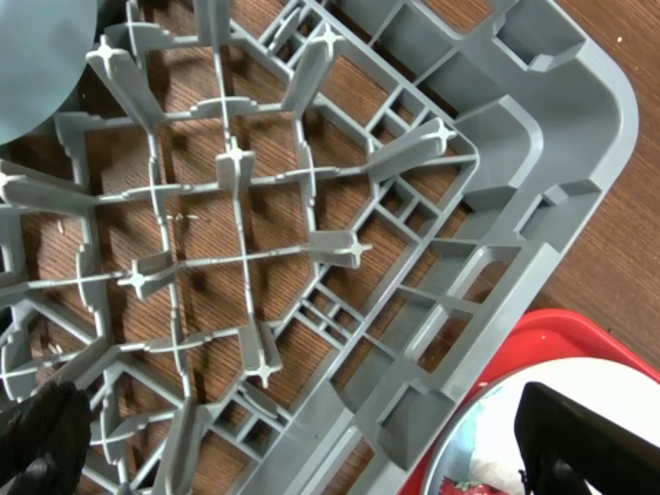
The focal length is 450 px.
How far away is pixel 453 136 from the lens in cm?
24.5

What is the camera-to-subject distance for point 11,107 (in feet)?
0.508

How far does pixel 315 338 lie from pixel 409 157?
4.54 inches

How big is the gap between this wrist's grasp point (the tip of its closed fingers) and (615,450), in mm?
56

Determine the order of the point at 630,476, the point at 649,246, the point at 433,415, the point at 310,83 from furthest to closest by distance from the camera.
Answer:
the point at 649,246
the point at 310,83
the point at 433,415
the point at 630,476

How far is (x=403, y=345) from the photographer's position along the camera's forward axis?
0.671 feet

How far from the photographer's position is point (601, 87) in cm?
17.1

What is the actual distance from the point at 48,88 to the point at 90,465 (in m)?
0.175

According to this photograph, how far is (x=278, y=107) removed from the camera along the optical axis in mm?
227

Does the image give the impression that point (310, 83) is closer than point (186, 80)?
Yes

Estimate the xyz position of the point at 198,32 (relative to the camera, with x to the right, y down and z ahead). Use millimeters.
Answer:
(-63, -103, 209)

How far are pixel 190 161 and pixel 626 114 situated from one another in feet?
0.638

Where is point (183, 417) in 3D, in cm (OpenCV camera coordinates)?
(-6.6, 7.6, 19.6)

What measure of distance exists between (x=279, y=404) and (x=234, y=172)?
136 millimetres

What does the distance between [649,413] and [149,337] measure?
0.296 m

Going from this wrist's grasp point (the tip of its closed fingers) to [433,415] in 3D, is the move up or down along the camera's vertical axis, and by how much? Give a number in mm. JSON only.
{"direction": "down", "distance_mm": 26}

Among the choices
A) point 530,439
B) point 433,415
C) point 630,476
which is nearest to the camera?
point 630,476

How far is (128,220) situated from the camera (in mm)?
227

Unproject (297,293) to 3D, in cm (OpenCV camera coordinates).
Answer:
(-1.8, 2.5, 24.5)

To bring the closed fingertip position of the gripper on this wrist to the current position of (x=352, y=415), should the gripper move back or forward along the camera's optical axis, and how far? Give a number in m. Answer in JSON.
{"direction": "forward", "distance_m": 0.097}

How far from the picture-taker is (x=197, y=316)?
234 mm

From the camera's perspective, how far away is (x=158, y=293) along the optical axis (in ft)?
0.755

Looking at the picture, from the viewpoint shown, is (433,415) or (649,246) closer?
(433,415)

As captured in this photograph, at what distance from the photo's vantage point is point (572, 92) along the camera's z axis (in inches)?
7.12

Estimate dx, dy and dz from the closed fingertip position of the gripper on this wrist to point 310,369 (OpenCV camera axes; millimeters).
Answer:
(-5, 33, 152)

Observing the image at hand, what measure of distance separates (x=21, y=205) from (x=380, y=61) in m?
0.181

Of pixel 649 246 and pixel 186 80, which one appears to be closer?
pixel 186 80
